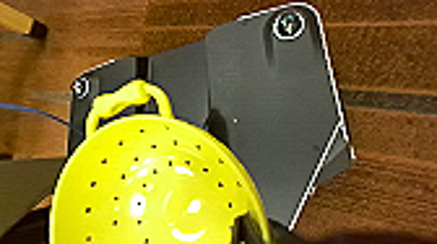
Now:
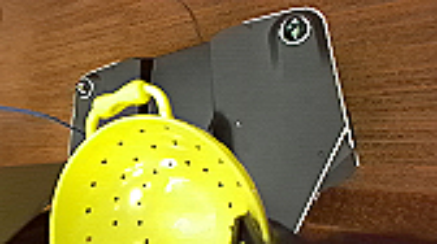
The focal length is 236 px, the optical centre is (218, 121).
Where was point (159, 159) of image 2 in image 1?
moved
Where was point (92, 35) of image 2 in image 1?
out of view
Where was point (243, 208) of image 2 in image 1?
moved
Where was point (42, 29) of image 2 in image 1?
out of view
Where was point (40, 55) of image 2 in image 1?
out of view
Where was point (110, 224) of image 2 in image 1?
moved
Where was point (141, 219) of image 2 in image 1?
moved
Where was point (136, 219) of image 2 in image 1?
moved
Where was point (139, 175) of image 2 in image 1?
moved
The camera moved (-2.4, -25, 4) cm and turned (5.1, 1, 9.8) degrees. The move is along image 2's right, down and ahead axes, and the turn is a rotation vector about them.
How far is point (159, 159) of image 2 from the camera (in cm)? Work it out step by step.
Same point in image 1: it moved, so can't triangulate
Estimated depth ≈ 14.8 cm
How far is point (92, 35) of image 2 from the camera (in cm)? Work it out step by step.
Same point in image 1: out of view, so can't triangulate
Estimated depth ≈ 90.8 cm
